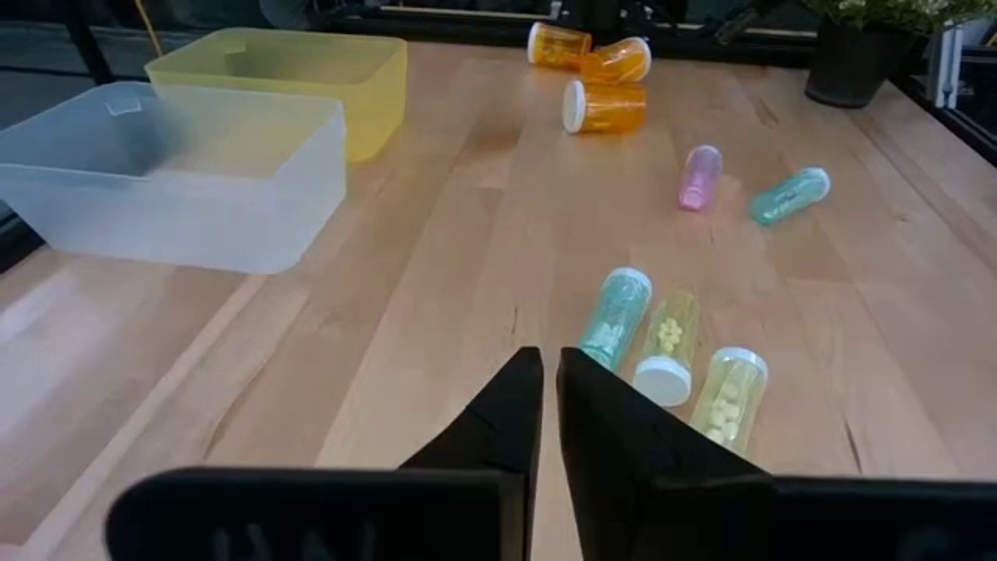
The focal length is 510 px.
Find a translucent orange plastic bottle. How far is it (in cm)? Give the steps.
Pixel: (603, 108)
Edge pixels: (563, 106), (645, 106)
Apparent size = 645 - 563 = 82 px
True size ≈ 7.8 cm
Depth = focal length × true size / apparent size = 510 × 7.8 / 82 = 48.5 cm
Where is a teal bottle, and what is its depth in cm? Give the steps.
Pixel: (804, 187)
Edge pixels: (751, 214), (828, 176)
Apparent size = √((828 - 751)² + (214 - 176)²) = 86 px
True size ≈ 6.2 cm
Depth = focal length × true size / apparent size = 510 × 6.2 / 86 = 36.8 cm
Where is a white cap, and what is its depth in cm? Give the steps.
Pixel: (662, 379)
Edge pixels: (634, 381), (690, 381)
Apparent size = 690 - 634 = 56 px
True size ≈ 2.6 cm
Depth = focal length × true size / apparent size = 510 × 2.6 / 56 = 23.7 cm
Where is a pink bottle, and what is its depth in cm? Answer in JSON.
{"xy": [704, 164], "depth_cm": 39.4}
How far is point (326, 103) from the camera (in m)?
0.36
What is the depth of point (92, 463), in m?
0.22
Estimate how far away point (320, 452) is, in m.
0.23
